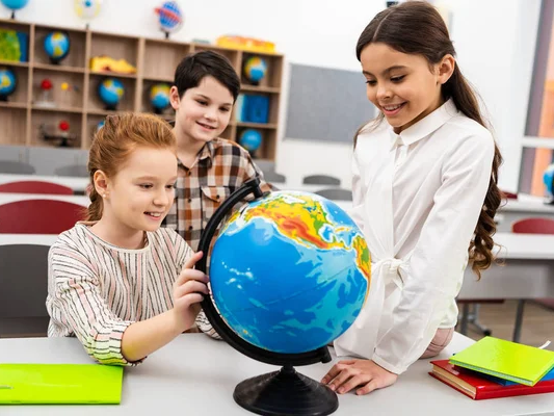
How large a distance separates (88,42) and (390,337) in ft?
18.4

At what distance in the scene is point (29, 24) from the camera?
6.05 metres

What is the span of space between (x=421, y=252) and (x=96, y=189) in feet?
2.30

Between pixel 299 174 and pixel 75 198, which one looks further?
pixel 299 174

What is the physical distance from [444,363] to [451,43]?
2.25ft

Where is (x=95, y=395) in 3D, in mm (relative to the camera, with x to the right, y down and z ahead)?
(-303, 313, 1022)

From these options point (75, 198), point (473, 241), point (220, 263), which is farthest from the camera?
point (75, 198)

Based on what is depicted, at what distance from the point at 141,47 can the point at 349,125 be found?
8.72ft

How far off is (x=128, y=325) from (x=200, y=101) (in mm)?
998

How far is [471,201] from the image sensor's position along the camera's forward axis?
124 centimetres

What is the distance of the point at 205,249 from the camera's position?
1035 mm

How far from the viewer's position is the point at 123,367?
1.16 m

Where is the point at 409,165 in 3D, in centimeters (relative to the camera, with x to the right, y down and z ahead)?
(29, -9, 138)

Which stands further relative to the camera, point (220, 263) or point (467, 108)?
point (467, 108)

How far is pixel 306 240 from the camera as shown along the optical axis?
915 millimetres

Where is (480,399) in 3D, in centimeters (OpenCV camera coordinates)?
(39, 36, 118)

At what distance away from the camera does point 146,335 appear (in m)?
1.10

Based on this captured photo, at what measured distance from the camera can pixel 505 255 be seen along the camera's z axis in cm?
275

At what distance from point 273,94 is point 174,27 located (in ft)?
4.39

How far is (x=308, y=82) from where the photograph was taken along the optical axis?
23.8 ft

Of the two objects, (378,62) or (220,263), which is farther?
(378,62)

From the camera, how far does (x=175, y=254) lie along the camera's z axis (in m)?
1.43

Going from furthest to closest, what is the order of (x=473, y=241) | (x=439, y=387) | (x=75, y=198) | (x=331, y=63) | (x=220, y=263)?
(x=331, y=63) > (x=75, y=198) > (x=473, y=241) > (x=439, y=387) > (x=220, y=263)
